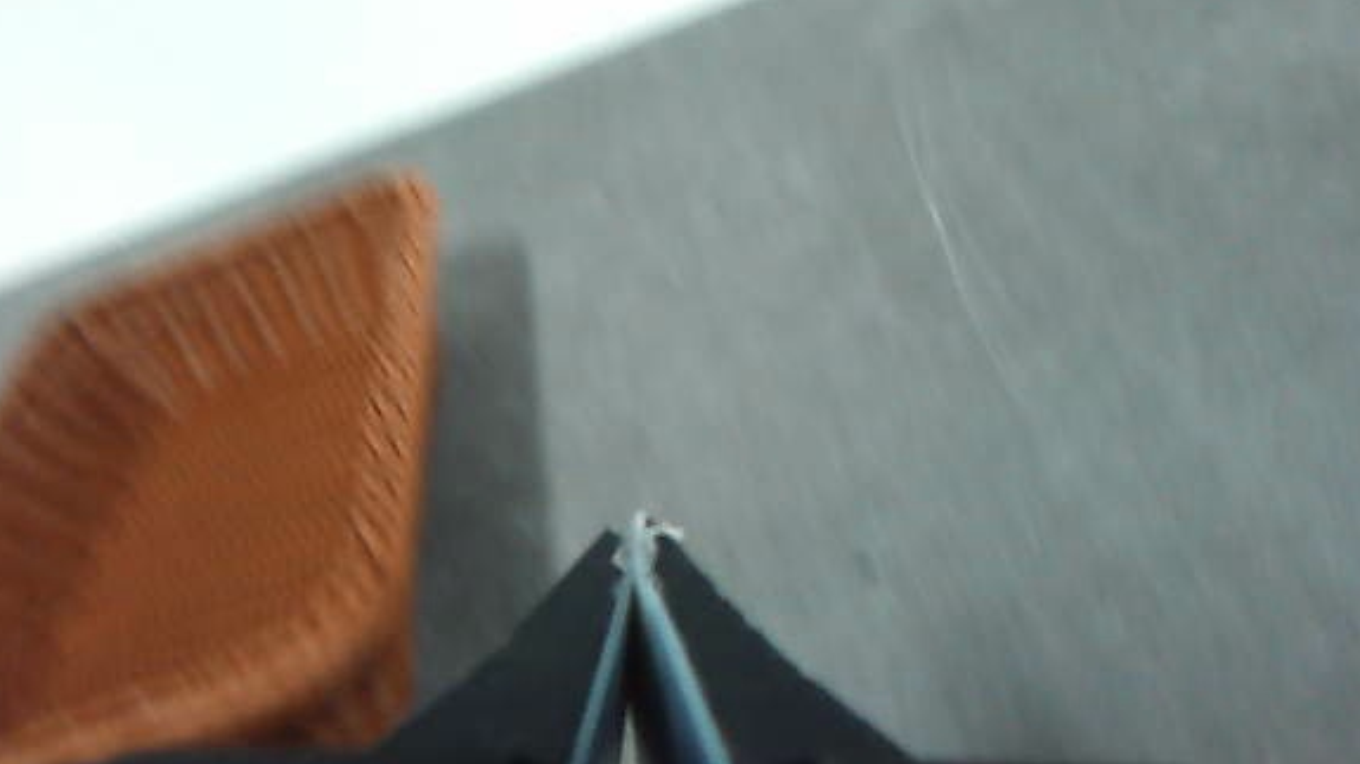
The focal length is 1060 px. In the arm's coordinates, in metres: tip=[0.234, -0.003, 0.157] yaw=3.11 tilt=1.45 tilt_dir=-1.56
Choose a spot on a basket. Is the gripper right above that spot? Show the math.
Basket: pixel (178, 490)
Spot straight below the gripper: below the picture
Error right in the picture ≈ -0.239 m
Error up in the picture ≈ 0.266 m
Picture right, in the arm's axes = (cos(yaw), sin(yaw)) = (cos(3.11), sin(3.11)) = (-1.000, 0.032)
Picture up, in the arm's axes = (-sin(yaw), cos(yaw)) = (-0.032, -1.000)
Move = error right × picture right + error up × picture up = -0.239 × (-1.000, 0.032) + 0.266 × (-0.032, -1.000) = (0.230, -0.274) m
Goal = tip + move = (0.234, -0.003) + (0.230, -0.274) = (0.464, -0.277) m
Distance to move = √(0.230² + (-0.274)²) = 0.358 m
Lined up (within 0.02 m)? 0.358 ≥ 0.02, so no
